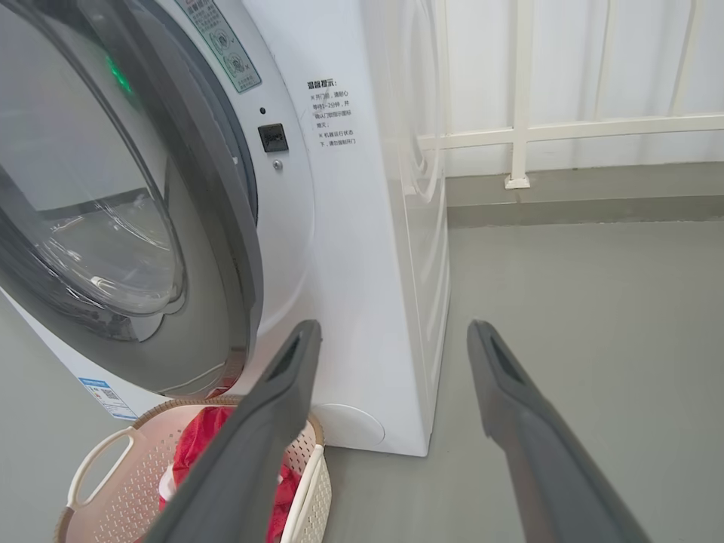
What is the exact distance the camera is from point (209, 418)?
48.1 cm

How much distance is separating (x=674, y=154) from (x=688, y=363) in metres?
0.833

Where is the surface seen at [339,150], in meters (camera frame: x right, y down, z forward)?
(-0.017, -0.094, 0.298)

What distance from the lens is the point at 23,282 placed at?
18.64 inches

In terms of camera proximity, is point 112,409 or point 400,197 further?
point 112,409

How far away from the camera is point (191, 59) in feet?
1.014

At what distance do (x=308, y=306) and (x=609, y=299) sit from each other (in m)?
0.675

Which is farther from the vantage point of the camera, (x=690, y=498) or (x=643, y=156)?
(x=643, y=156)

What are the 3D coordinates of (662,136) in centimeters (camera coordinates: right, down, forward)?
(90.2, -40.7, 107.2)

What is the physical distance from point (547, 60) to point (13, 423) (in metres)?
1.560

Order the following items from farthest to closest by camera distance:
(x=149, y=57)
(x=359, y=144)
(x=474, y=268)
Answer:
(x=474, y=268) → (x=359, y=144) → (x=149, y=57)

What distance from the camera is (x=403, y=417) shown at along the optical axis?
1.516 ft

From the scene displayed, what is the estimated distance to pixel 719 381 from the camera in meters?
0.528

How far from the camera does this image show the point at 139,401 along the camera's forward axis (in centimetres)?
62.1

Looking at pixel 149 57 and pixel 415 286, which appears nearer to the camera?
pixel 149 57

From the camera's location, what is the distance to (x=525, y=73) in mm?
995

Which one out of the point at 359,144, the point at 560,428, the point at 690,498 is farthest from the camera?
the point at 690,498

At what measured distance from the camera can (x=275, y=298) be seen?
41.7 cm

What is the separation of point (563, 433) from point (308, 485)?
380mm

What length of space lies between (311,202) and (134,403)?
0.530 meters

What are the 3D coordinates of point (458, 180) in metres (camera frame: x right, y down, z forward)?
(0.329, -0.310, 1.274)

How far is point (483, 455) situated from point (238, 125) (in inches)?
20.31

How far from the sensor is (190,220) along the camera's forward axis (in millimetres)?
241
